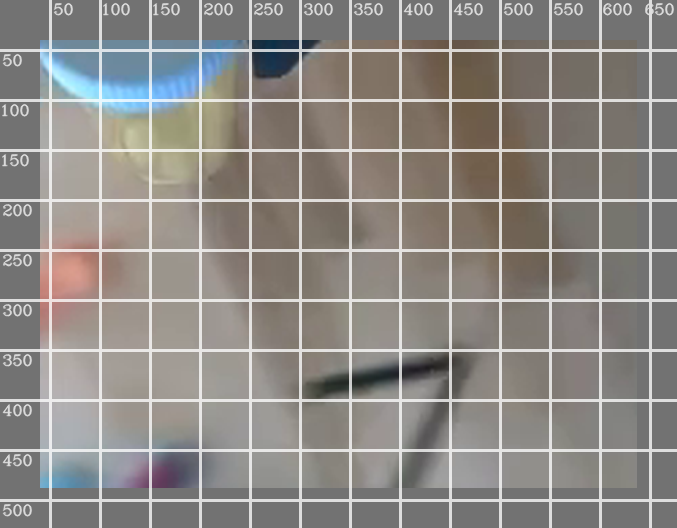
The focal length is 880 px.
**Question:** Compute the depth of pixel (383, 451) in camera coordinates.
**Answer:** 51.9 centimeters

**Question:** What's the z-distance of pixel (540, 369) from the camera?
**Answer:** 46.0 centimeters

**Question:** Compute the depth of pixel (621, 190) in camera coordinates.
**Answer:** 40.7 centimeters

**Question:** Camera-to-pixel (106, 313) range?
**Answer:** 35.3 centimeters

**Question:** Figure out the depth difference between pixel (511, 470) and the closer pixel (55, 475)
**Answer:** 9.6 centimeters

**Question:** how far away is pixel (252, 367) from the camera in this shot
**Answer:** 33.3 centimeters

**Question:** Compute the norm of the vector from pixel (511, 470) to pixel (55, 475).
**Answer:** 23.9 centimeters

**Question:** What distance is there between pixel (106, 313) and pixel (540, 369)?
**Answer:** 22.3 centimeters

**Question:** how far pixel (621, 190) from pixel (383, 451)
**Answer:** 20.5 centimeters

